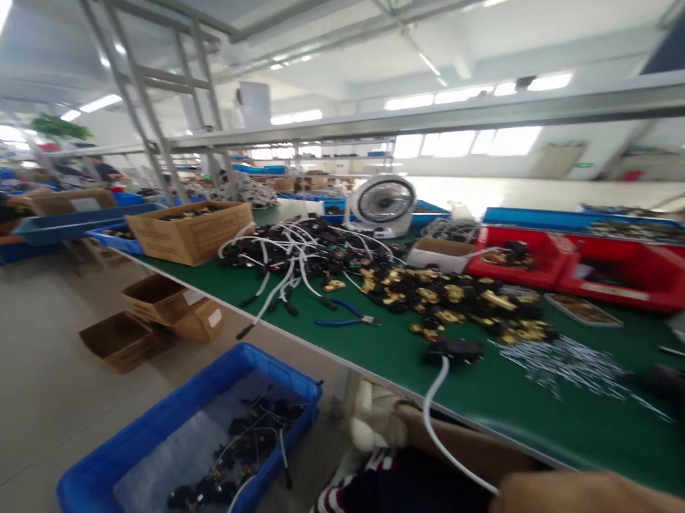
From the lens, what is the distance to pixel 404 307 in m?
0.479

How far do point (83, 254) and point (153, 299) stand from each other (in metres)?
1.483

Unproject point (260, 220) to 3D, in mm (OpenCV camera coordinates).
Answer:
(-538, -310, 1419)

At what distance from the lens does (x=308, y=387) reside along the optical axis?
2.510ft

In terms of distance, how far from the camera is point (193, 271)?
0.652 meters

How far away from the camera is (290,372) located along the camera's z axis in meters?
0.775

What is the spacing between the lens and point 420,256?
25.10 inches

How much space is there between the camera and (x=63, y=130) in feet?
4.744

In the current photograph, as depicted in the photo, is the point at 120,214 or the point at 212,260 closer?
the point at 212,260

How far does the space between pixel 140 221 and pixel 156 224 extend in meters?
0.066

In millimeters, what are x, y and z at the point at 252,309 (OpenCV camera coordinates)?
(-193, 151, 451)

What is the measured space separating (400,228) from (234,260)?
633mm

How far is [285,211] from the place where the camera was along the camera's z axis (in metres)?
1.529

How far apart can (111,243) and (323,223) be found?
0.744 metres

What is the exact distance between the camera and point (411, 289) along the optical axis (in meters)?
0.510

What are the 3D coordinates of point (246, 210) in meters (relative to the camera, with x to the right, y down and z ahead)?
(-0.350, -0.219, 0.777)

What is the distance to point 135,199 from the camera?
1454 mm

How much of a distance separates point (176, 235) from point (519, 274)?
0.853m

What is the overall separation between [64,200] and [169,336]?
1055 millimetres
